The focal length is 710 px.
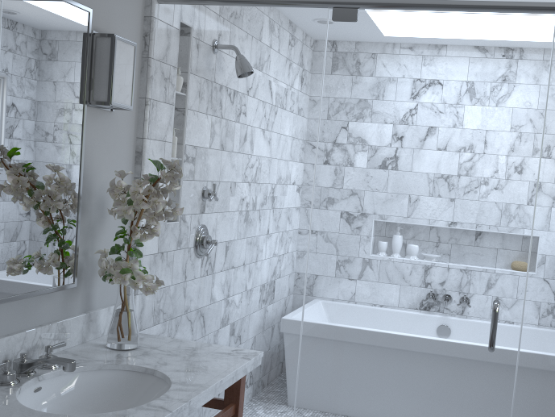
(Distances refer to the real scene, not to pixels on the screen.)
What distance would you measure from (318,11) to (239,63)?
1.31m

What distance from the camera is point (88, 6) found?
2.57 meters

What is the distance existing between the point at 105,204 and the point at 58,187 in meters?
0.35

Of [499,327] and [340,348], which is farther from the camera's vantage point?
[499,327]

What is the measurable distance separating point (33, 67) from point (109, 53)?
0.37 m

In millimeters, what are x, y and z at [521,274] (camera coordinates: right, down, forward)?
(2228, 602, 6398)

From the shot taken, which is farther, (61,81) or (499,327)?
(499,327)

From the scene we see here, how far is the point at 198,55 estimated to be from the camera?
6.72 metres

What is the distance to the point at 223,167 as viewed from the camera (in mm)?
6382

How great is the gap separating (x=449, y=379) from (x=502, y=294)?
124cm

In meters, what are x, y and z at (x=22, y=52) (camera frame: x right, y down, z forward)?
(-0.77, -0.47, 2.22)

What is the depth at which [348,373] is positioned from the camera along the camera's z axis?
18.8 ft

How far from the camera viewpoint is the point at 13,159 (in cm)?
222

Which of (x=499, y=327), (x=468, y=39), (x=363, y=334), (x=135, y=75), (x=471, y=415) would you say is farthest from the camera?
(x=468, y=39)

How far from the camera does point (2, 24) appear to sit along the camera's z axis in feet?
6.98

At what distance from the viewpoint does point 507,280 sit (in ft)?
21.0

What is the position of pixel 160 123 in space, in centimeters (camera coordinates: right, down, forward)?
(-100, -73, 625)

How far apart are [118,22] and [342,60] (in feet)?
17.4

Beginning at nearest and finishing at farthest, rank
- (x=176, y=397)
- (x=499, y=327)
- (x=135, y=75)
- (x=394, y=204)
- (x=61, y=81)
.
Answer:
(x=176, y=397) → (x=61, y=81) → (x=135, y=75) → (x=499, y=327) → (x=394, y=204)

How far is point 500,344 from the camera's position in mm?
6158

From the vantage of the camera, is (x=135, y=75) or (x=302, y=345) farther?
(x=302, y=345)

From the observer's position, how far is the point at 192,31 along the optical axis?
268 inches

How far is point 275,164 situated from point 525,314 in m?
2.71
